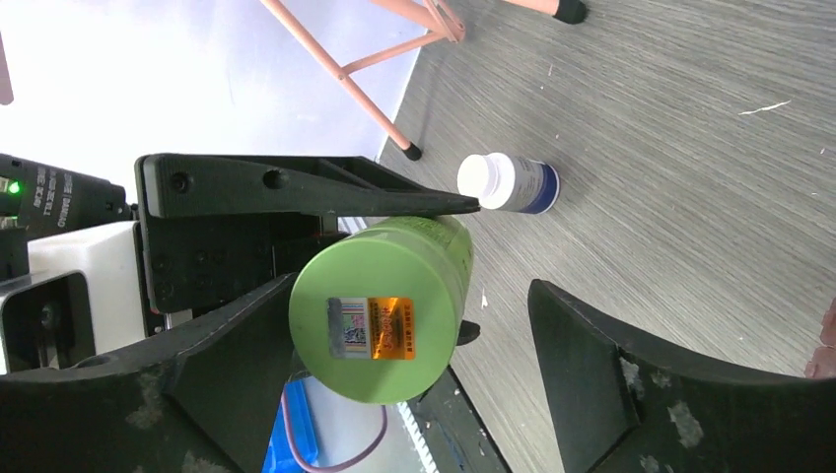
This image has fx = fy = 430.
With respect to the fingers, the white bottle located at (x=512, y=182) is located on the right.
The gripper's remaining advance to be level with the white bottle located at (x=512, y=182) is 7.2 inches.
